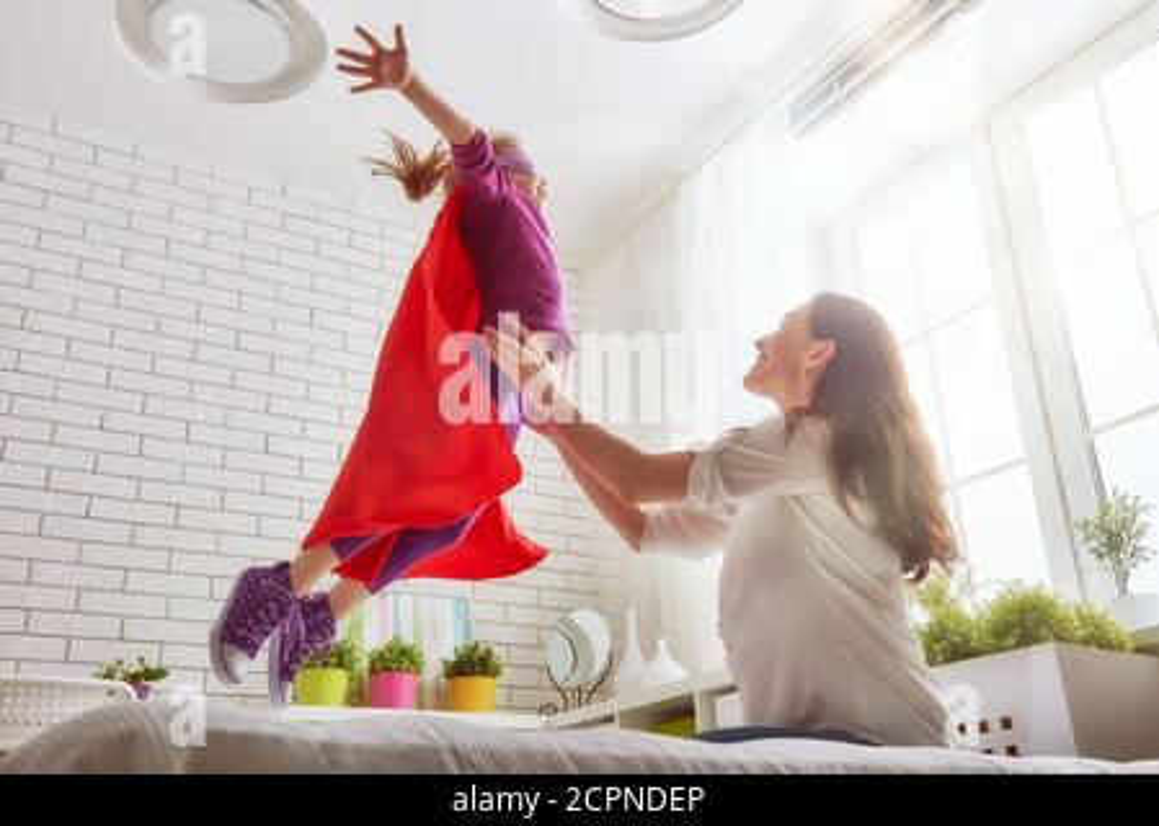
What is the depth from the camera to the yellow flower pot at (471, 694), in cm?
347.3
